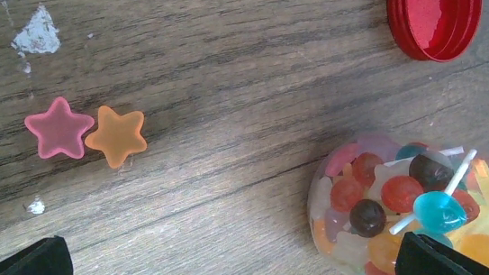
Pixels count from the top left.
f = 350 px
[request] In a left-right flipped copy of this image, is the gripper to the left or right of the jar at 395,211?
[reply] Right
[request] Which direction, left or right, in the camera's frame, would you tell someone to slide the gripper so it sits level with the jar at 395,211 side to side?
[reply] Right
